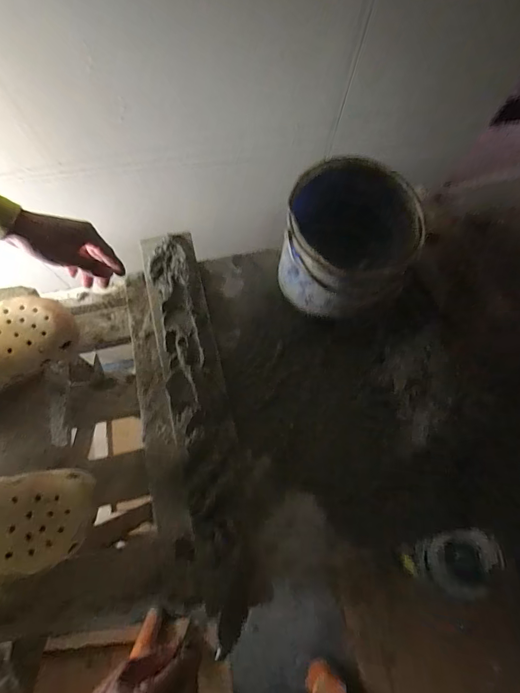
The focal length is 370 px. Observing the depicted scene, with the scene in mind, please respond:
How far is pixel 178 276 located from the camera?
2.004 ft

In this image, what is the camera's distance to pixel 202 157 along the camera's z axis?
1.810ft

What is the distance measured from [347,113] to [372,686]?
171.7cm

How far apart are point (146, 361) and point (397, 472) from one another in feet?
1.37

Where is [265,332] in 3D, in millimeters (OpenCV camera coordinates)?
(9, -25, 621)

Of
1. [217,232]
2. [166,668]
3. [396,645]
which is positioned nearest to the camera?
[166,668]

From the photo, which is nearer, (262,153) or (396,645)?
(262,153)

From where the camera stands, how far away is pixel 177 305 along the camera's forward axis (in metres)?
0.60

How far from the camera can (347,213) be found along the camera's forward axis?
52.2cm

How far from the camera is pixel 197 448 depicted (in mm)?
550

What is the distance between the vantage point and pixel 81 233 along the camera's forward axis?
441mm

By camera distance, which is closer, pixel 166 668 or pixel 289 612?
pixel 166 668

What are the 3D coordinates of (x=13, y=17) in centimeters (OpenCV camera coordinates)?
(-24.1, -32.2, 34.2)

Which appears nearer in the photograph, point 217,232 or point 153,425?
point 153,425

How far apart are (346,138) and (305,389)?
1.308ft

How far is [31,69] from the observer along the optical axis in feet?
1.29

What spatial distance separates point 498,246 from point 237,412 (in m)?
0.59

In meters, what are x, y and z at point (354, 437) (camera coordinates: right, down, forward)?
(0.145, 0.138, 0.587)

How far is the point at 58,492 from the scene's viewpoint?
1.451ft

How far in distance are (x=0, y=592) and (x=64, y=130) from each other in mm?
644

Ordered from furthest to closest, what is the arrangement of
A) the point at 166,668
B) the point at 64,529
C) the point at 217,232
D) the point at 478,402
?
the point at 217,232
the point at 478,402
the point at 64,529
the point at 166,668

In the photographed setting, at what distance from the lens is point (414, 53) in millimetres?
441

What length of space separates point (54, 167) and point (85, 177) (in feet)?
0.14
